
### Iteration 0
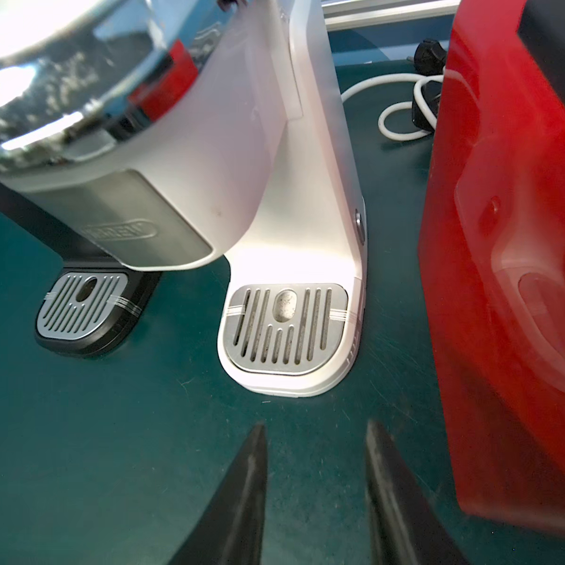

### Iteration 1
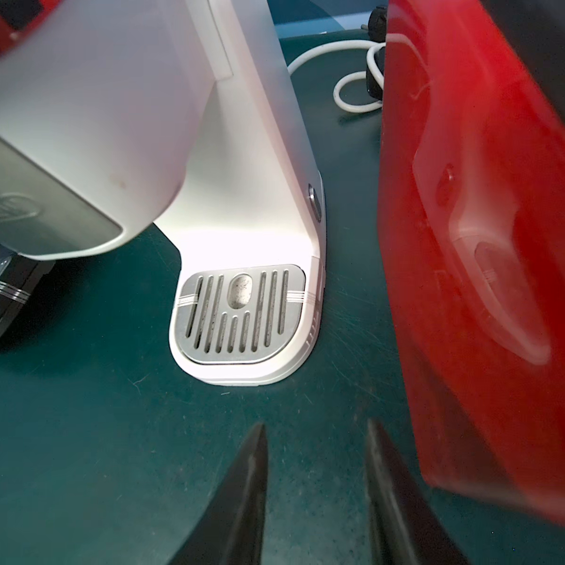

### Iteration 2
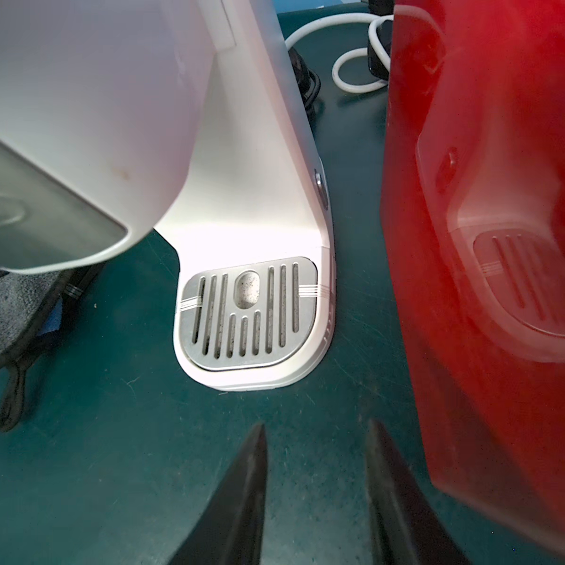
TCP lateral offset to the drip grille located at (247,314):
left 1.7 in
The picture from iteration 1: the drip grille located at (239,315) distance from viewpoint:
9.4 in
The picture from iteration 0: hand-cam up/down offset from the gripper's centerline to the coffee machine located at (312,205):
up 1.2 in
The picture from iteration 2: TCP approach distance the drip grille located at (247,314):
4.9 in
